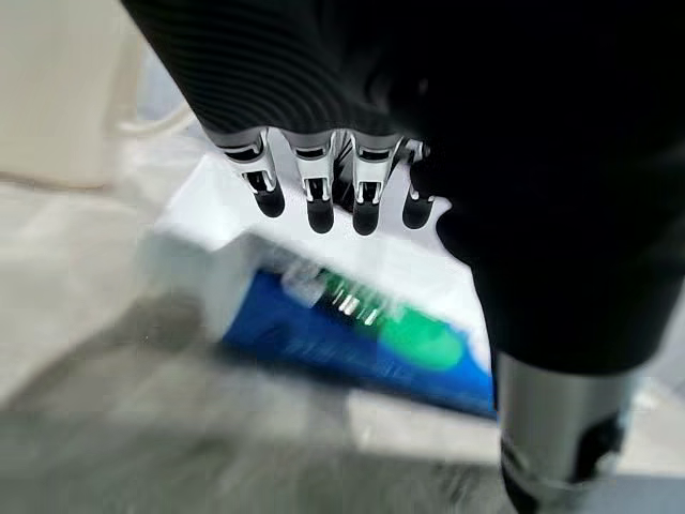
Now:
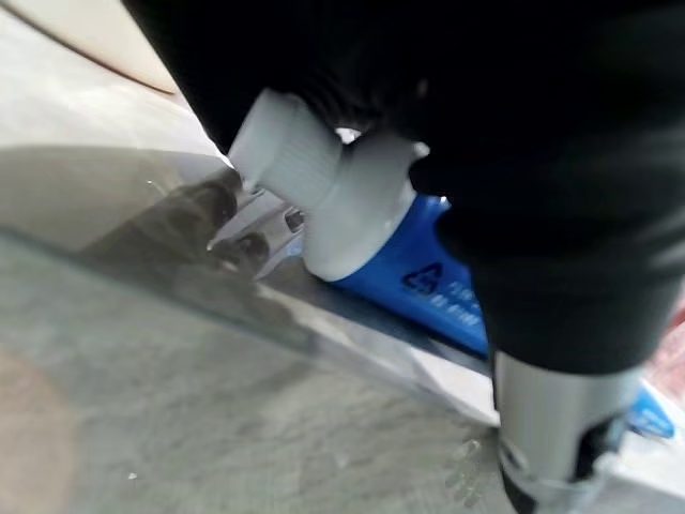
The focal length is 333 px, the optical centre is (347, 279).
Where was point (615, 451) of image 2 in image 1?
on the gripper
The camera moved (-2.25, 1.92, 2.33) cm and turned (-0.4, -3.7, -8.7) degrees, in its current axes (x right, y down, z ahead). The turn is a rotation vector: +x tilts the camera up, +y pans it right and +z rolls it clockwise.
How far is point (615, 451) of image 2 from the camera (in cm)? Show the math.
In image 1: it moves with the camera, so can't triangulate
Depth by eye ≈ 10.4 cm
